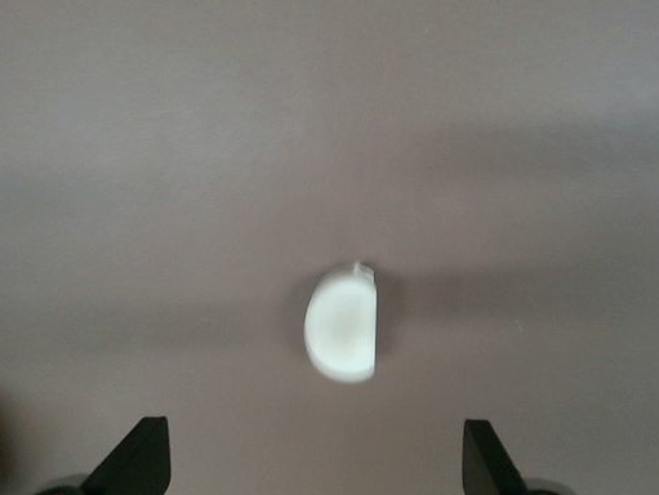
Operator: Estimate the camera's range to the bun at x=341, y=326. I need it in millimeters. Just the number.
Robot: 301
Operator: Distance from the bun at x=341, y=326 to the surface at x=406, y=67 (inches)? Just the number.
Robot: 6.2
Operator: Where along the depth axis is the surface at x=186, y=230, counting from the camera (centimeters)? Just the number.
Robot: 32.0
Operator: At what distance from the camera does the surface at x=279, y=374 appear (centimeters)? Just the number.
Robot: 33.6
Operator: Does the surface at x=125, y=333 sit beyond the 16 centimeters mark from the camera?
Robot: yes
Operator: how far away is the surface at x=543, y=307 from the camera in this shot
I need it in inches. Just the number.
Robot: 12.4
